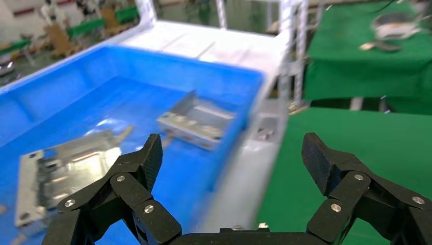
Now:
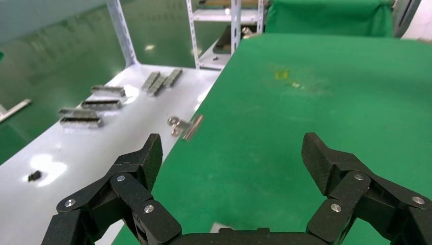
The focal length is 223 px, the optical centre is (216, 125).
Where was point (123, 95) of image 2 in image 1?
hidden
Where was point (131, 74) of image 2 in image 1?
hidden
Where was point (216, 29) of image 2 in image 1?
hidden
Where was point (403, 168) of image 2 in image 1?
out of view
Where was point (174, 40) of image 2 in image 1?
hidden
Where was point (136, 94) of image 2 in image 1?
hidden
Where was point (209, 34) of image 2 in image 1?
hidden
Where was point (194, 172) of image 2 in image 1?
out of view
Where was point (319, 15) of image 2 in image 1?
[362, 70]
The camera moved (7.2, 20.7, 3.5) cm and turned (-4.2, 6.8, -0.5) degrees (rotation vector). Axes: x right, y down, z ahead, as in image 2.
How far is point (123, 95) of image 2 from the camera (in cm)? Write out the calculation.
Same point in image 1: hidden, so can't triangulate
Depth by eye ≈ 75.7 cm
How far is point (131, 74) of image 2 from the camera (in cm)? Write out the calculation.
Same point in image 1: hidden, so can't triangulate
Depth by eye ≈ 87.7 cm
